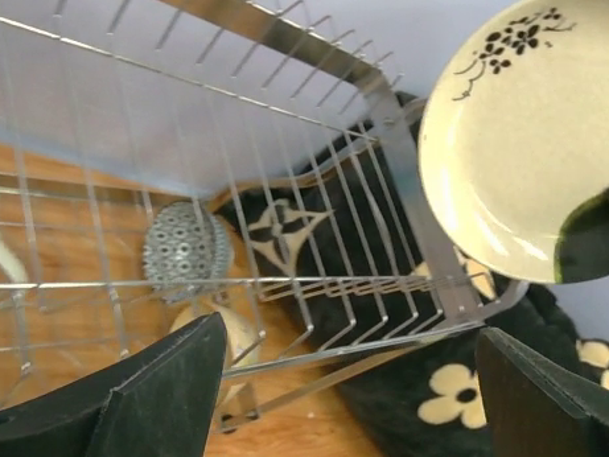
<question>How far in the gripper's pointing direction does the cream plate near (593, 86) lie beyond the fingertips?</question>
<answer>6.4 inches along the approach axis.</answer>
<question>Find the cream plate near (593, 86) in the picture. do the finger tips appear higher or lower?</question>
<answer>The finger tips are lower in the picture.</answer>
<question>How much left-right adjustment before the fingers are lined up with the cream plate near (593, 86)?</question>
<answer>Estimate: 4.8 inches to the right.</answer>
